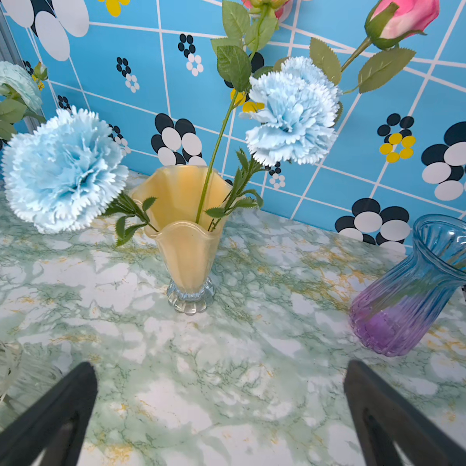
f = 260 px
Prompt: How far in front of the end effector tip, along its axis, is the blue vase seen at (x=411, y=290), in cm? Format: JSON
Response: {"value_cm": 23.4}

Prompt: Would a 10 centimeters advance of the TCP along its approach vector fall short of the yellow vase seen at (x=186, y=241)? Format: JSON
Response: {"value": true}

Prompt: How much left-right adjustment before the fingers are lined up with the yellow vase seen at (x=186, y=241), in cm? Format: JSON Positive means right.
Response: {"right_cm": -3.6}

